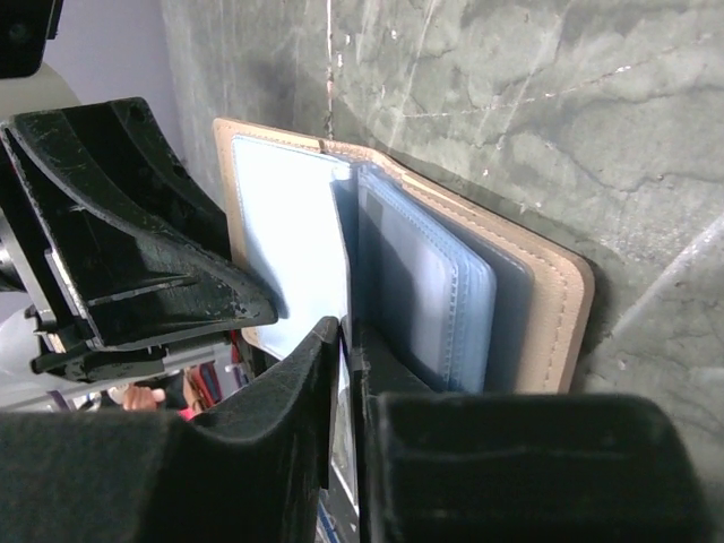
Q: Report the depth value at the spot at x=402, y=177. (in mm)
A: 131
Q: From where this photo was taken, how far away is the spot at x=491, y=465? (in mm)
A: 31
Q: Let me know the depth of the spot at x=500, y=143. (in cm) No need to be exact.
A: 10
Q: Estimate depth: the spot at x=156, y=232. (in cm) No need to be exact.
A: 19
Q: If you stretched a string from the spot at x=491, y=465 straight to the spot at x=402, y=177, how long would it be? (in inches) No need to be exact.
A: 4
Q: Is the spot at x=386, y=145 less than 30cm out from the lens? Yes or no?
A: Yes
